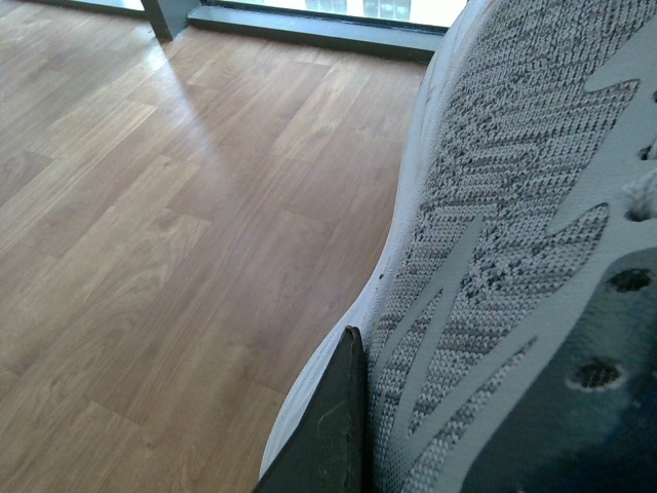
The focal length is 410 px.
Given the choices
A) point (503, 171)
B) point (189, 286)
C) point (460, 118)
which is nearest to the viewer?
point (503, 171)

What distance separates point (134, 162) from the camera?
90.4 cm

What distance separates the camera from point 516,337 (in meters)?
0.063

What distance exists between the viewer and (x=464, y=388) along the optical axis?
6.4 centimetres

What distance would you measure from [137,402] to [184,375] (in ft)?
0.238

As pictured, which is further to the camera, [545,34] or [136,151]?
[136,151]

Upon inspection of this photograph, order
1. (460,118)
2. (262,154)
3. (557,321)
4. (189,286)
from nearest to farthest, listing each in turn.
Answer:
(557,321) → (460,118) → (189,286) → (262,154)

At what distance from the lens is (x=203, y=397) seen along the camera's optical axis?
0.574 m

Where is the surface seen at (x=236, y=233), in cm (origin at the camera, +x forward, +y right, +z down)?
(74.9, -16.6, -3.3)

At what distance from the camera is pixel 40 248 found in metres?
0.786

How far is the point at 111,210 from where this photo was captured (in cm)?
82.6

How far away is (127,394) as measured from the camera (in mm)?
588

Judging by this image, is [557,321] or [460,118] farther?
[460,118]

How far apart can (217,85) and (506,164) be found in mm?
1088

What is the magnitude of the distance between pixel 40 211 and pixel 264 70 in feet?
2.045

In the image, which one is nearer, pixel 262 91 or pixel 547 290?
pixel 547 290

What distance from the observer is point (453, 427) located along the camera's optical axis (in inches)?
2.42

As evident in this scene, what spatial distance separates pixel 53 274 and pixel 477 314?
85.3 centimetres

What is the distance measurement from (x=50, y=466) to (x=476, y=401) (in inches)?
26.45

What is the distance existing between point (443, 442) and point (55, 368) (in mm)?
729

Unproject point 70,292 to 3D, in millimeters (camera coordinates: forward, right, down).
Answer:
(713, -451, 71)

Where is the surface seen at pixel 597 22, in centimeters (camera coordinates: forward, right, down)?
(9.0, 6.0, -5.1)

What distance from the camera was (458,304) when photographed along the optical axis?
7.5 cm
